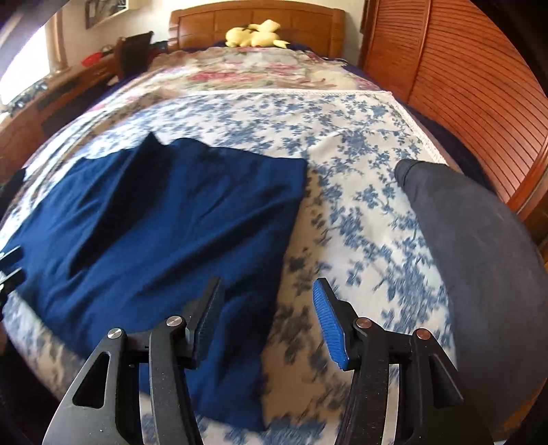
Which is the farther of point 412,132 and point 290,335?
point 412,132

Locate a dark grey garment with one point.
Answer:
(480,246)

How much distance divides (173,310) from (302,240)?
0.504 ft

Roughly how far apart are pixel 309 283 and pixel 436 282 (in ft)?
0.495

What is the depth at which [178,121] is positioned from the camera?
1.417 ft

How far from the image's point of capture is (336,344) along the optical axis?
71 mm

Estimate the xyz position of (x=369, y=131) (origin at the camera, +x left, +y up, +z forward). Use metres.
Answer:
(-0.217, 0.205, 0.382)

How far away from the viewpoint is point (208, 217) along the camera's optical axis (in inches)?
8.65

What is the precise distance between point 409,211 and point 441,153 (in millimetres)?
229

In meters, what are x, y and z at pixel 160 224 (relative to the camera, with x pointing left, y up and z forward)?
(0.118, 0.003, 0.210)

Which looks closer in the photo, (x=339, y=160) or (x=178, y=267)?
(x=178, y=267)

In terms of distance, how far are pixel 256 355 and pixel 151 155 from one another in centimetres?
28.1

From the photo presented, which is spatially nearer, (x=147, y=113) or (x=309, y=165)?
(x=309, y=165)

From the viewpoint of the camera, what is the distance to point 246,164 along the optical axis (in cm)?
28.7

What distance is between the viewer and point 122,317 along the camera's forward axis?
14.2 centimetres

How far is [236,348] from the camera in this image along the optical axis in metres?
0.142

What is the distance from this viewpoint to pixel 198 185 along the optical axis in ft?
0.811

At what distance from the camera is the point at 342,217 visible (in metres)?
0.256
